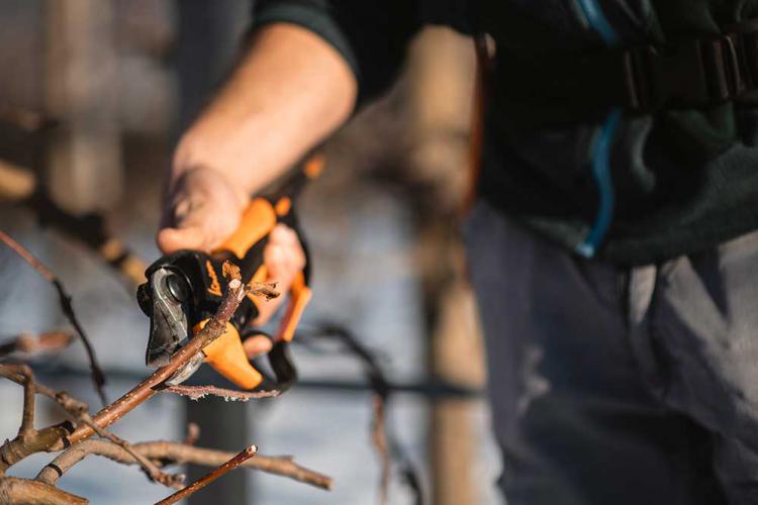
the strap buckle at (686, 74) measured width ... 0.049 meters
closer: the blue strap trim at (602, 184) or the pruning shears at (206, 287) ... the pruning shears
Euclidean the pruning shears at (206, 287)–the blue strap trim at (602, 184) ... 0.341 meters
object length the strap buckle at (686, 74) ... 0.095 meters
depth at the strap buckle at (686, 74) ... 1.121 meters
